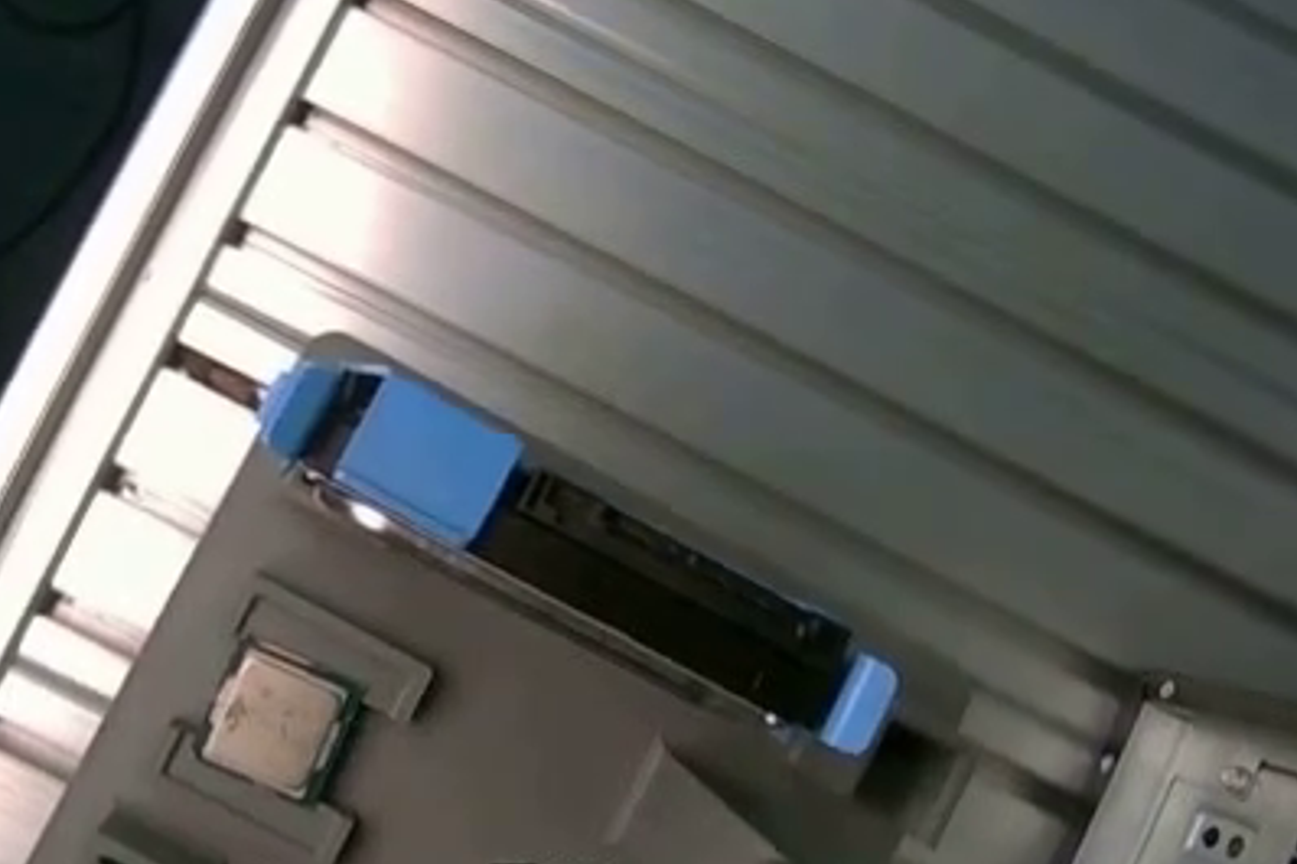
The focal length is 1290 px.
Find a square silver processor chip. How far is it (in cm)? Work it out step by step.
Pixel: (278, 712)
Opposite edges: (216, 696), (335, 750)
Size in pixels = √((335 − 216)² + (750 − 696)²) = 131 px
True size ≈ 3.5 cm
Depth = focal length × true size ÷ size in pixels = 1290 × 3.5 ÷ 131 = 34.5 cm
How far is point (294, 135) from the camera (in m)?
0.376
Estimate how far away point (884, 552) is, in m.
0.377
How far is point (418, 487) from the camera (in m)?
0.214
